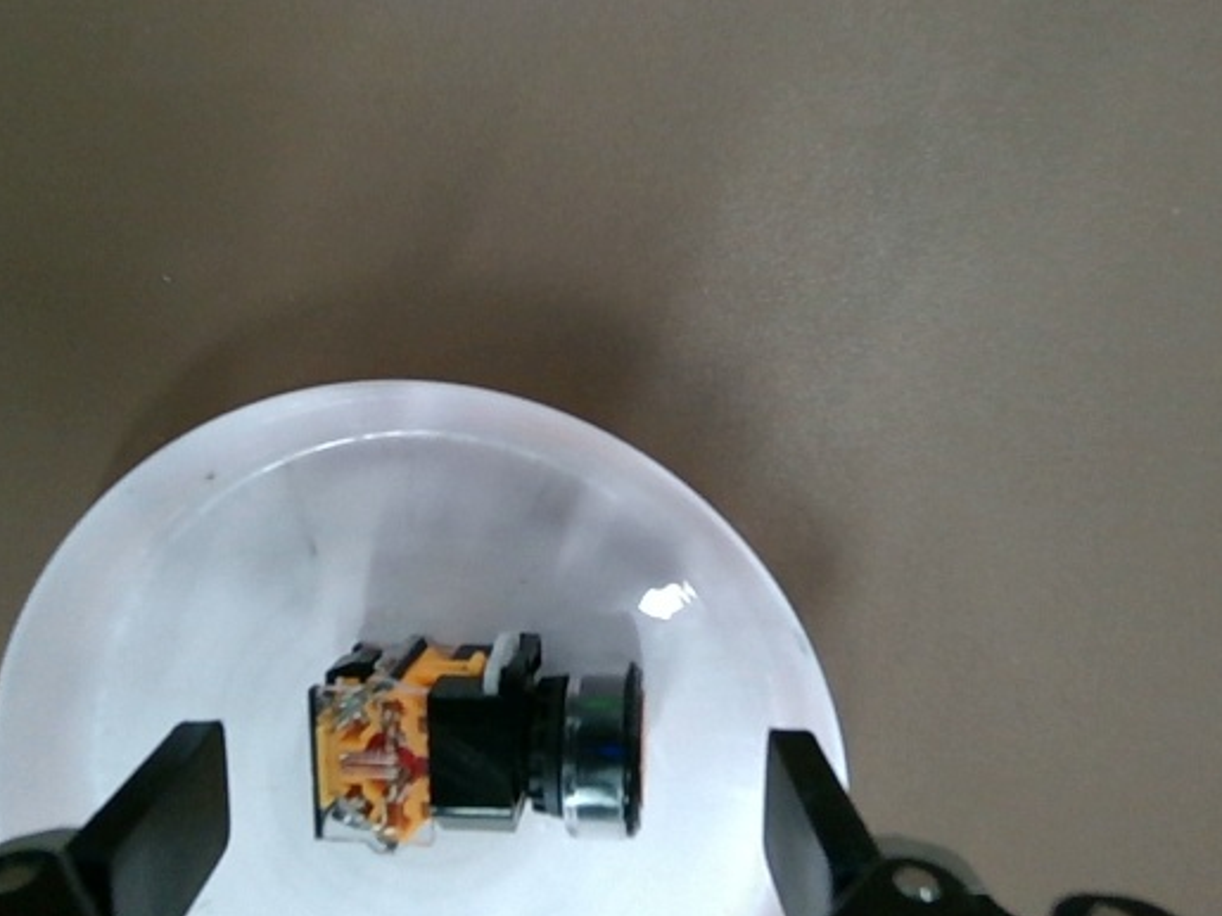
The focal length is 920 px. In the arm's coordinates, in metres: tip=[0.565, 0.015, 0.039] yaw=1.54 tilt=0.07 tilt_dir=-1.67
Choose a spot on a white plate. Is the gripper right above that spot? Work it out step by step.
White plate: pixel (326, 518)
Where the gripper would land: (515, 715)
Offset right in the image ≈ -0.044 m
Offset up in the image ≈ 0.034 m
Image right, in the arm's axes = (cos(yaw), sin(yaw)) = (cos(1.54), sin(1.54)) = (0.031, 1.000)
Image up, in the arm's axes = (-sin(yaw), cos(yaw)) = (-1.000, 0.031)
Move = offset right * image right + offset up * image up = -0.044 * (0.031, 1.000) + 0.034 * (-1.000, 0.031) = (-0.035, -0.043) m
Goal = tip + move = (0.565, 0.015) + (-0.035, -0.043) = (0.530, -0.028) m
Distance to move = sqrt((-0.035)^2 + (-0.043)^2) = 0.055 m
Lined up (within 0.02 m)? 0.055 >= 0.02, so no
